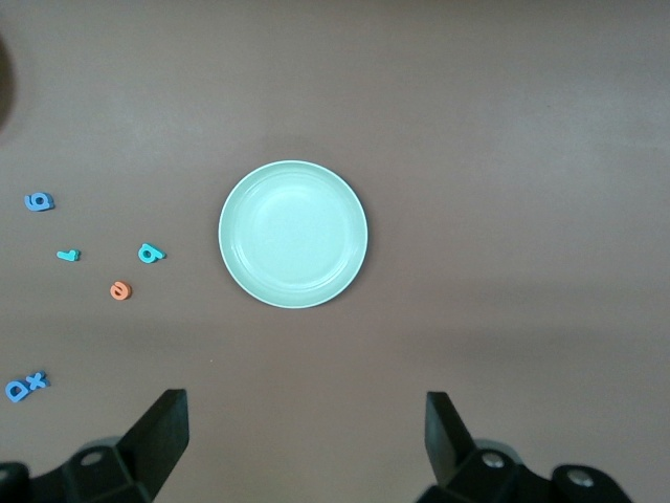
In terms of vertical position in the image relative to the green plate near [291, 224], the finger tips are further down.
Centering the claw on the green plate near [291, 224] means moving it 4.9 centimeters left and 5.2 centimeters up.
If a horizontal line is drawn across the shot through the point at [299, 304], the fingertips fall below it.
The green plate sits 55.9 centimeters from the camera.
